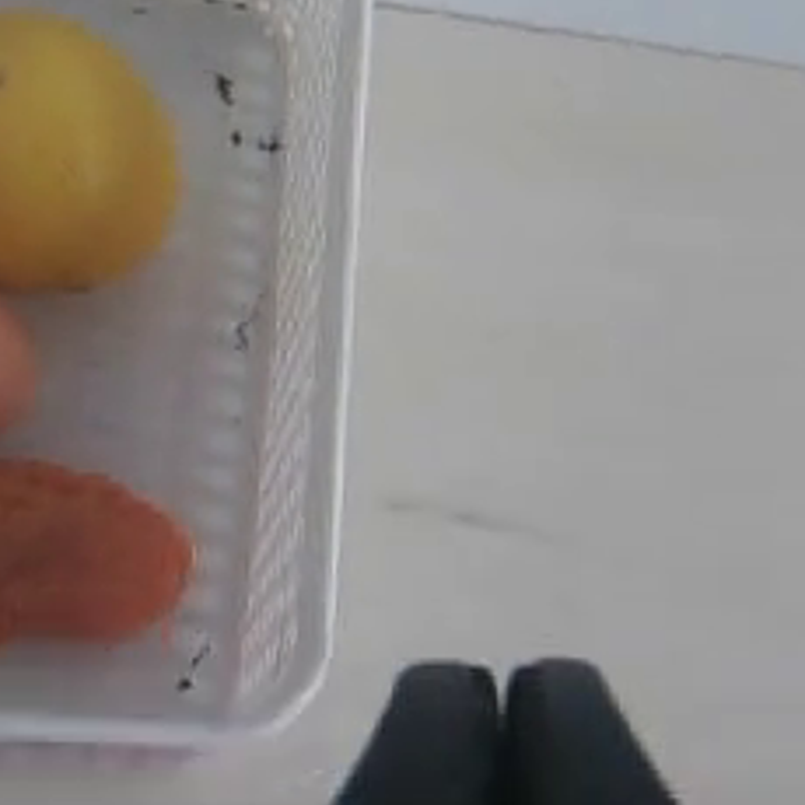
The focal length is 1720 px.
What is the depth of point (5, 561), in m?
0.343
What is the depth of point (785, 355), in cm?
43.4
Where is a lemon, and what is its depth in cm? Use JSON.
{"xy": [33, 134], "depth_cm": 35.3}
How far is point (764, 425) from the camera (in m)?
0.425
